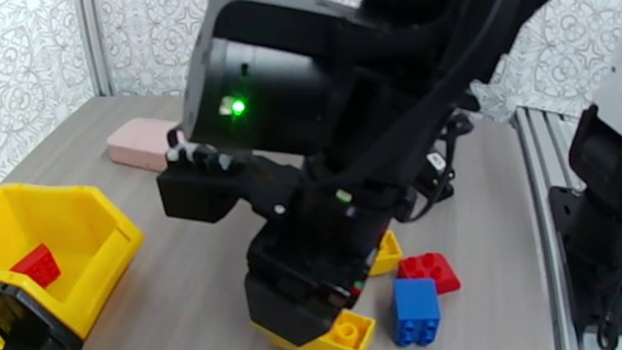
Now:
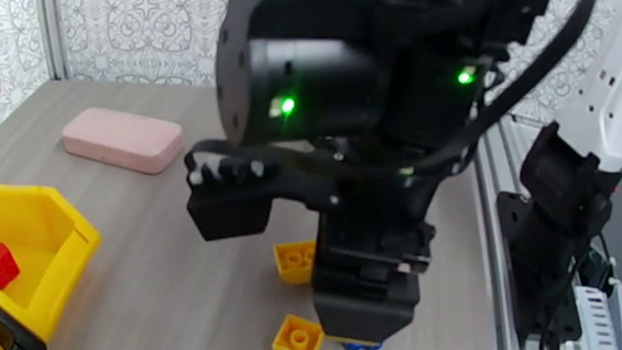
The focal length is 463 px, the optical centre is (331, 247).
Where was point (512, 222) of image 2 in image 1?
[565, 216]
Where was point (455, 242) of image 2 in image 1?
[508, 239]
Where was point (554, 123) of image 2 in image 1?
[593, 106]
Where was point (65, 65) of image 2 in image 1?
[110, 82]
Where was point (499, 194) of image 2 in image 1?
[550, 189]
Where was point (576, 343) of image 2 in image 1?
out of view
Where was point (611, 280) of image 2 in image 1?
out of view
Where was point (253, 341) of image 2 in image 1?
hidden
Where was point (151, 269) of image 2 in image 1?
[195, 267]
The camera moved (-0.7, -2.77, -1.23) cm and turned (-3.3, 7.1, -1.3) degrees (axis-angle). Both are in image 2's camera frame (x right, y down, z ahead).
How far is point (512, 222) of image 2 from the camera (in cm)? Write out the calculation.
Same point in image 1: (565, 216)
Lens distortion: too large to triangulate
Depth by eye ≈ 47.7 cm
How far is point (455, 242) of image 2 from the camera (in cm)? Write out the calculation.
Same point in image 1: (508, 239)
Lens distortion: too large to triangulate
Depth by eye ≈ 45.9 cm
